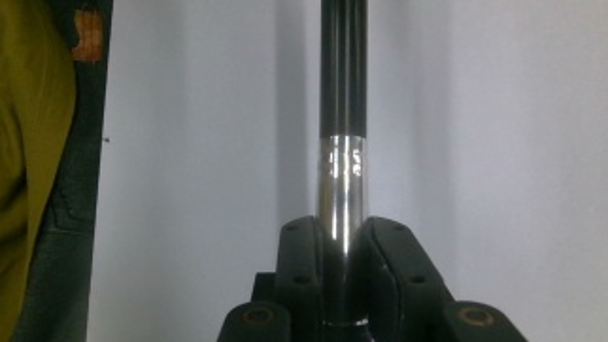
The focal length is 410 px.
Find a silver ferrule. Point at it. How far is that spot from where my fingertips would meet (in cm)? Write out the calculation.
Where the fingertips would meet: pixel (337, 249), depth: about 11.2 cm
Silver ferrule: pixel (342, 159), depth: about 8.6 cm
Ahead = object depth - fingertip depth = 8.6 - 11.2 = -2.6 cm
Right of the fingertips: about -0.1 cm
Down from the fingertips: about -2.0 cm
Total distance = sqrt(ahead^2 + right^2 + down^2) = sqrt((-2.6)^2 + (-0.1)^2 + (-2.0)^2) = 3.3 cm
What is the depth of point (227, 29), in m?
0.175
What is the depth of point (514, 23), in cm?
16.9
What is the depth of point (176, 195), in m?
0.170
